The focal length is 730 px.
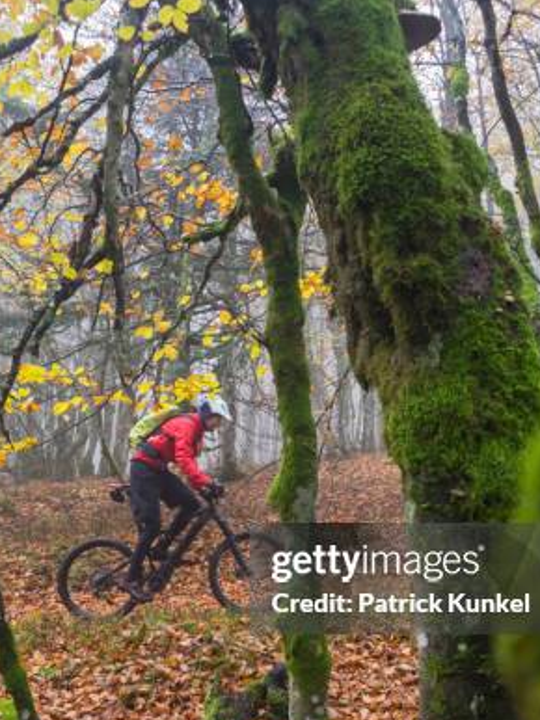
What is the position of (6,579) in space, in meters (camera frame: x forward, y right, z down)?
(10.41, -3.78, 3.16)

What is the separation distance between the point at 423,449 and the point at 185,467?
5.83 meters

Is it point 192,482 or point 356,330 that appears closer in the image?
point 356,330

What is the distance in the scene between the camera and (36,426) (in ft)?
70.2

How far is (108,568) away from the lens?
9458mm

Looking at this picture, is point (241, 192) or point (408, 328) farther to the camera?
point (241, 192)

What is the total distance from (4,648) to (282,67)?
2.72 m

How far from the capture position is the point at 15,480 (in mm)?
19186

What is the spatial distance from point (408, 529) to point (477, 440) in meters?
0.38

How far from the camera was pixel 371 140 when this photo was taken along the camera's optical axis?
2.57 metres

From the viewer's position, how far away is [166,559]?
8495mm

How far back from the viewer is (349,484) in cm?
1512

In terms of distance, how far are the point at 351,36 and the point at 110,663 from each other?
6342 mm

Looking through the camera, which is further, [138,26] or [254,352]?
[254,352]

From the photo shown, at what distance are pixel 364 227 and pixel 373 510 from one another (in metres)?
10.6

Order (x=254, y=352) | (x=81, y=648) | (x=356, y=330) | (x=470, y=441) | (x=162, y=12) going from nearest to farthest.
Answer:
(x=470, y=441) < (x=356, y=330) < (x=162, y=12) < (x=254, y=352) < (x=81, y=648)

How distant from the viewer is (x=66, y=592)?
339 inches

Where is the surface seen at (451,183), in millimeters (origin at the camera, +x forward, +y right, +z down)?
(2569, 641, -621)

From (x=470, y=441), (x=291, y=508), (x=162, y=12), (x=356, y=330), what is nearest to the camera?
(x=470, y=441)

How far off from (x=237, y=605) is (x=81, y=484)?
9.50 metres

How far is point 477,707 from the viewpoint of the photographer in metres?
2.14

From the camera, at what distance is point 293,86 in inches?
120

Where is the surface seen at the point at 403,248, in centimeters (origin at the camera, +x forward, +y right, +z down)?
(246, 45, -38)
